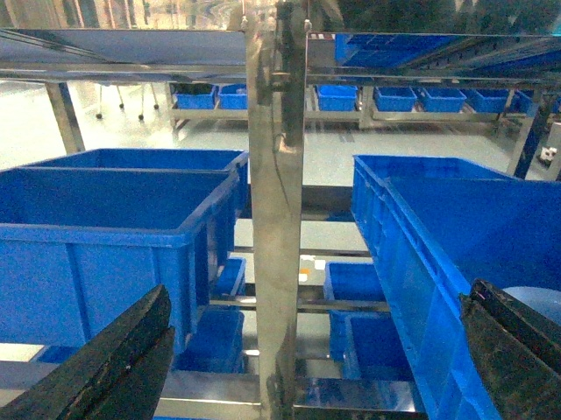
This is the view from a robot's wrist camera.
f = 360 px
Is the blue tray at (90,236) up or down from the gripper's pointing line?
Go down.
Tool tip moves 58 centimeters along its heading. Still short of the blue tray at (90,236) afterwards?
No
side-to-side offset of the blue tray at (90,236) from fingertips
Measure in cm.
Looks like 22.5 centimeters to the left.
